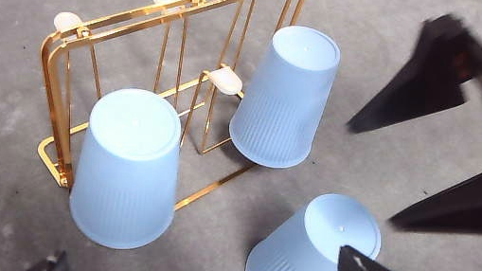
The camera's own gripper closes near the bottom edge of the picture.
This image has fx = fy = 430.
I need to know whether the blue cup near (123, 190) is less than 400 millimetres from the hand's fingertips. yep
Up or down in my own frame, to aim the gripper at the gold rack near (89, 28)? up
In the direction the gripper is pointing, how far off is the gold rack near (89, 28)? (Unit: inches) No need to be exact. 7 inches
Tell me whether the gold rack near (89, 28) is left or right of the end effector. left
